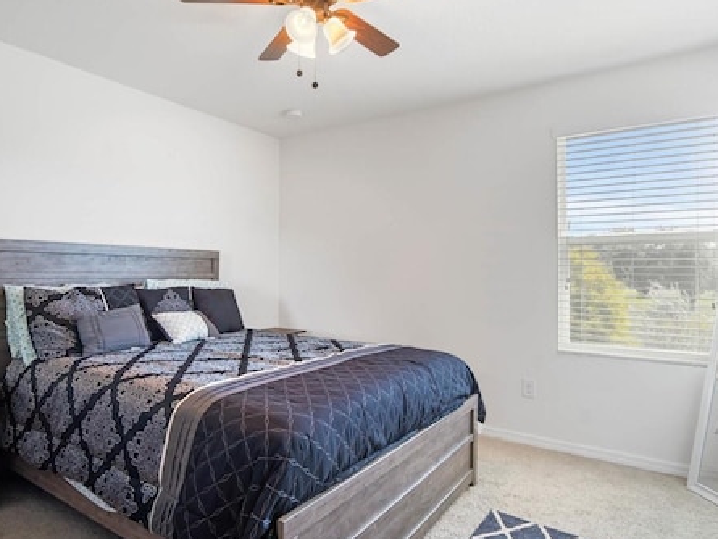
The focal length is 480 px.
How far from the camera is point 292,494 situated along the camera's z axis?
4.48 ft

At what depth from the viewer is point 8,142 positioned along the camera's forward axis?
2677 millimetres

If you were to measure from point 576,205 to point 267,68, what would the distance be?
2231 millimetres

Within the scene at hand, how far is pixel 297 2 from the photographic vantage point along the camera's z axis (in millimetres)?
1956

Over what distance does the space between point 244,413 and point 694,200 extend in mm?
2870

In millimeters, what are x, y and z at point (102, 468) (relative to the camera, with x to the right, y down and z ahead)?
(-1034, 801, 1834)

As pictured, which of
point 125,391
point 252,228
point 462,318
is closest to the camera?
point 125,391

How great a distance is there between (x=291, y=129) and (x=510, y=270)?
2.32m

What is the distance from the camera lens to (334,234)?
4290 mm

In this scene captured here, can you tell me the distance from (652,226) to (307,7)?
7.95ft

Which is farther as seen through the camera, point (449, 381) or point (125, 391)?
point (449, 381)

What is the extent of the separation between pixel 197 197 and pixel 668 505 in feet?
12.0

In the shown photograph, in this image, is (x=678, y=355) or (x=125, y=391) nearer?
(x=125, y=391)

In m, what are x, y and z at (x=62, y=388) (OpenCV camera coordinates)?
(-1.37, 0.55, 2.09)

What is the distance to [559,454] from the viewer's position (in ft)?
10.6

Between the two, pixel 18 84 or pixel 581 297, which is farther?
pixel 581 297

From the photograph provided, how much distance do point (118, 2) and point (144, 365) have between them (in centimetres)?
176

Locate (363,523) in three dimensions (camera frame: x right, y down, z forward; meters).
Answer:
(0.01, 0.91, 1.71)

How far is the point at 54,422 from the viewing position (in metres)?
2.08

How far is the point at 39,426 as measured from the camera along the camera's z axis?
7.07 feet

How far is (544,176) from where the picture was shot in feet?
11.0

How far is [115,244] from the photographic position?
10.6 ft

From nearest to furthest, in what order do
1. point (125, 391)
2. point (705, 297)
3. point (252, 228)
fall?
1. point (125, 391)
2. point (705, 297)
3. point (252, 228)
